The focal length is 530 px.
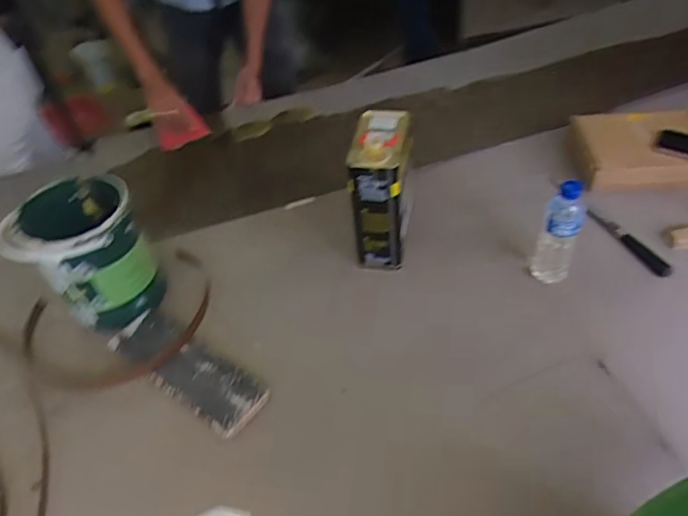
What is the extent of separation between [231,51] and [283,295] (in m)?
0.93

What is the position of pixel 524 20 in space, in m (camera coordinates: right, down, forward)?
(0.861, -1.131, 2.478)

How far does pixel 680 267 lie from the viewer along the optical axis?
92.2 centimetres

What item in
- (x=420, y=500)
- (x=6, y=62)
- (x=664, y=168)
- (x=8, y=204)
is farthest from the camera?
(x=6, y=62)

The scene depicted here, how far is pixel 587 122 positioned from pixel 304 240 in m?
0.64

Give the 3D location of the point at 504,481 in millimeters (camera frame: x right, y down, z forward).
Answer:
(205, 286, 667)

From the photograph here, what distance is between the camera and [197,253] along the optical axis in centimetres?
103.5

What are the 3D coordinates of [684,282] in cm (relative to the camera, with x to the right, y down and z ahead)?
(60.9, 4.4, 91.8)

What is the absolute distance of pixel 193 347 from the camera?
2.938ft

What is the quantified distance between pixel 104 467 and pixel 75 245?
0.33 meters

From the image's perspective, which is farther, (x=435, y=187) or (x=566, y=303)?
(x=435, y=187)

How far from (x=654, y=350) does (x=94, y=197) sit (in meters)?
0.96

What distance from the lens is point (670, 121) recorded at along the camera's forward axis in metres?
1.06

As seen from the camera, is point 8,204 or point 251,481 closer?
point 251,481

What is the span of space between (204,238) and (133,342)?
0.781 ft

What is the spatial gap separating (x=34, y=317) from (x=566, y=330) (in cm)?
96.4

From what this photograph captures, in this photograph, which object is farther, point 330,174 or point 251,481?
point 330,174

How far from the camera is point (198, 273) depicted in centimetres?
101.4

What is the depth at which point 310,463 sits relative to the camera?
2.282 ft

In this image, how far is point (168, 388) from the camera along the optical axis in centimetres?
85.0

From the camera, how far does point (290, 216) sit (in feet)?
3.58

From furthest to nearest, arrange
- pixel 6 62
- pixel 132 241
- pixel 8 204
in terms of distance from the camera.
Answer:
pixel 6 62, pixel 8 204, pixel 132 241

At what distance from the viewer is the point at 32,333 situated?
0.96 m
